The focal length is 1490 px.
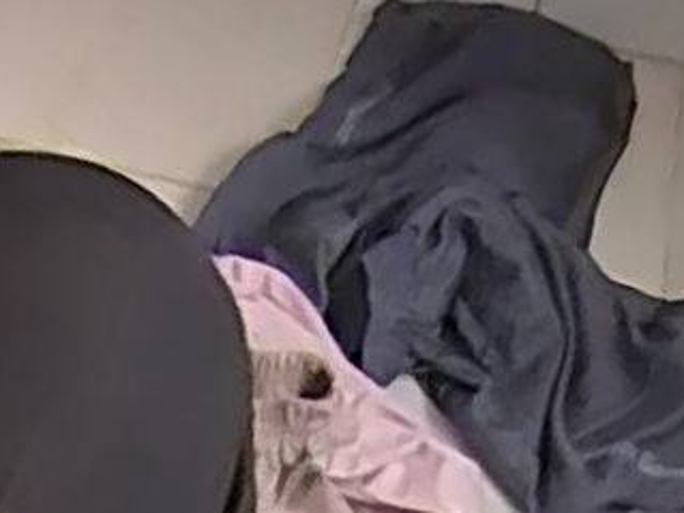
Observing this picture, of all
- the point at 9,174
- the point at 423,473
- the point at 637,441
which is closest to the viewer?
the point at 9,174

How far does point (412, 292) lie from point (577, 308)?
0.436ft

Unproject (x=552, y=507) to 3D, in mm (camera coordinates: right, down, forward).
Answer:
(138, 165, 981)

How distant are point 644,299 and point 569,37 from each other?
0.296 meters

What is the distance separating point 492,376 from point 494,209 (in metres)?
0.122

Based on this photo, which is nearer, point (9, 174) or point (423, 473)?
point (9, 174)

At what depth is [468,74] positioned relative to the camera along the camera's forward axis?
1276 millimetres

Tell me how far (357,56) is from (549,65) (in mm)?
168

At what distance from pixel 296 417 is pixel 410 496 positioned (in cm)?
12.9

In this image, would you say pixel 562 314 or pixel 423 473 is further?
pixel 562 314

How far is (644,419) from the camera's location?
1.003m

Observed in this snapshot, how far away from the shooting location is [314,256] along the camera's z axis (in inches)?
41.14

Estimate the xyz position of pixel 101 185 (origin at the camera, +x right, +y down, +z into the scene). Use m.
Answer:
(-0.069, -0.020, 0.430)

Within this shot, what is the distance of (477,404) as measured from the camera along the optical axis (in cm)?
100.9

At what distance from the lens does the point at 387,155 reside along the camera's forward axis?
1197 mm

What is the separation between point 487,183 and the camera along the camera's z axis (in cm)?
109.9

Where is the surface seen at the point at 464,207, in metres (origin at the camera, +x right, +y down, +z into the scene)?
(0.086, -0.035, 1.057)

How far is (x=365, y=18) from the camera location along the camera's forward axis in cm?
132.9

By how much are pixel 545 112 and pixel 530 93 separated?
0.021 metres

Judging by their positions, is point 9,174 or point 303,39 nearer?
point 9,174

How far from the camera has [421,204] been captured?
102.4 centimetres

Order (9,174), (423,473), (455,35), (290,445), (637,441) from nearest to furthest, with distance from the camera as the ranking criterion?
(9,174) → (290,445) → (423,473) → (637,441) → (455,35)

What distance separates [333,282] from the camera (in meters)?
1.038
